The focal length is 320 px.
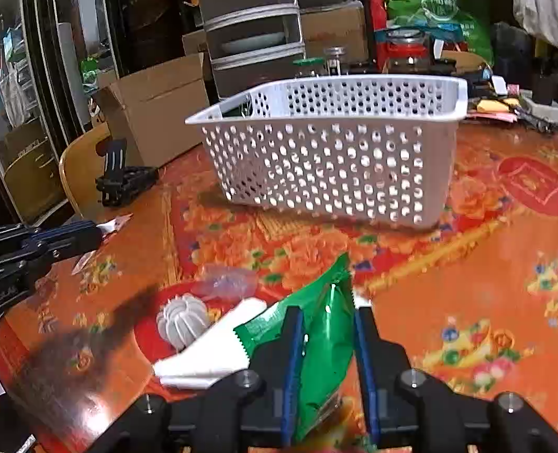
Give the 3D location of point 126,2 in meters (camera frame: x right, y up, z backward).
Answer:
(-0.578, 0.784, -0.851)

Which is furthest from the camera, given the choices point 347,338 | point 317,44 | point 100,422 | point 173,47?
point 173,47

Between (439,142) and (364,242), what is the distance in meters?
0.124

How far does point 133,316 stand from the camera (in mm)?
292

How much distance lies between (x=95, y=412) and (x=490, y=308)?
1.105 feet

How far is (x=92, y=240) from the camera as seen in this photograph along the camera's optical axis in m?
0.205

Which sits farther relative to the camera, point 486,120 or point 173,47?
point 173,47

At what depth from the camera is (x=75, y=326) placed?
0.965 feet

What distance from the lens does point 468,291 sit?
0.745 ft

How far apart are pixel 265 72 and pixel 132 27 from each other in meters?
0.675

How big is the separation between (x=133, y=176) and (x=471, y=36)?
1.098 meters

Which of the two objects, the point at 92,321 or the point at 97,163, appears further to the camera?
the point at 97,163

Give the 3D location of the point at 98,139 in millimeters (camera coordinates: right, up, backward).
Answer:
(-475, 222, -722)

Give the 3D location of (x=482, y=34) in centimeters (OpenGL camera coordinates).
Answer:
(67.6, 68.3, -80.6)

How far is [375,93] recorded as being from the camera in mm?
421

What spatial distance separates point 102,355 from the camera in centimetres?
25.6

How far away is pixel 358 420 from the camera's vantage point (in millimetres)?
170

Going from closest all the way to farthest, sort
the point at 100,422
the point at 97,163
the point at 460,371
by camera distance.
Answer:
the point at 460,371 < the point at 100,422 < the point at 97,163

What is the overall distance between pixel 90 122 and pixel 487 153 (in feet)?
4.787

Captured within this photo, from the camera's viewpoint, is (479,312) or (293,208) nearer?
(479,312)

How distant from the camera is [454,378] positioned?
0.172 meters

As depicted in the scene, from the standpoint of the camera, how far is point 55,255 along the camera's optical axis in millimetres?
179

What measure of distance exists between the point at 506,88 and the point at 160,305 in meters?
0.801
